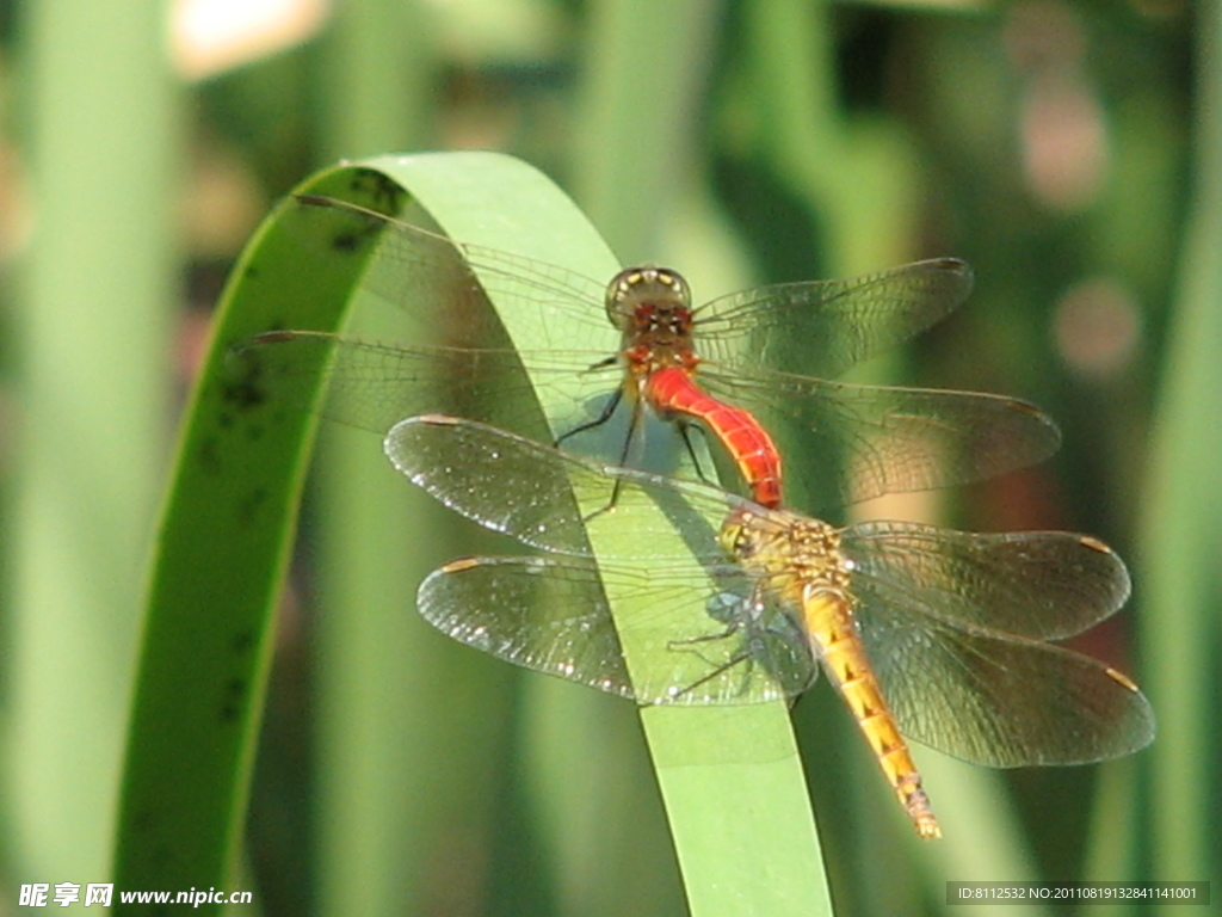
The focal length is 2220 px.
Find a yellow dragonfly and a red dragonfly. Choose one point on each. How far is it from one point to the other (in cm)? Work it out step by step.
Yellow dragonfly: pixel (782, 604), depth ≈ 14.1 cm
Red dragonfly: pixel (659, 361), depth ≈ 15.8 cm
Gap across the image ≈ 1.8 cm
Depth gap = 15.8 - 14.1 = 1.7 cm
Distance = √(gap across the image² + depth gap²) = √(1.8² + 1.7²) = 2.5 cm
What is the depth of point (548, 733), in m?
0.16
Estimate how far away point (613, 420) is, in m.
0.15
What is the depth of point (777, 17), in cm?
18.1
